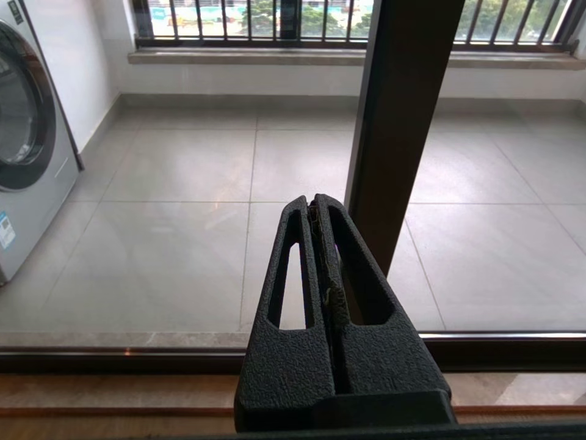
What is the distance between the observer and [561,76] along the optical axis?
2258 mm

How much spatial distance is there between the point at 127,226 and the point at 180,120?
84.2 centimetres

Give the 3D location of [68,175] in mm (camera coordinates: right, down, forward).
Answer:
(-908, -181, 1550)

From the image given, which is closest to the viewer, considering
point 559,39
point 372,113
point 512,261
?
point 372,113

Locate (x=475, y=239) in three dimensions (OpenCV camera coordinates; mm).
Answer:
(719, 75, 1572)

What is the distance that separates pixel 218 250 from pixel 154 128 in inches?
36.79

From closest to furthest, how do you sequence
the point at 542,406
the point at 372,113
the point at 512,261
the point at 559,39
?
1. the point at 372,113
2. the point at 542,406
3. the point at 512,261
4. the point at 559,39

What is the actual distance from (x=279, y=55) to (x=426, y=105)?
1.961m

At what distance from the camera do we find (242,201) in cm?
168.8

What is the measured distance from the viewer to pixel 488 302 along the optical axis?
1355 mm

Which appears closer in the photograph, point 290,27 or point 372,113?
point 372,113

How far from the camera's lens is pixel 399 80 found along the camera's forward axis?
1.588 ft

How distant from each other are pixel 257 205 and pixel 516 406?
3.679 ft

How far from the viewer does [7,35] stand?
112.1 cm

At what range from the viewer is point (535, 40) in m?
2.278

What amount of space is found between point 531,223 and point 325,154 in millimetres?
945

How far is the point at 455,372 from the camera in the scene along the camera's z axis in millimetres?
1066

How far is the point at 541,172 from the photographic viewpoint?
74.44 inches

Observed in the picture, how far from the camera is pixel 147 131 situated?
200.9cm

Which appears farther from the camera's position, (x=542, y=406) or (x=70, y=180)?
(x=70, y=180)

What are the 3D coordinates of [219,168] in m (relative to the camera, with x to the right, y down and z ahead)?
(-0.347, -0.242, 1.834)

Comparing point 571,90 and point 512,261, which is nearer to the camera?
point 512,261

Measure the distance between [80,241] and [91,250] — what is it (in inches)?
2.71
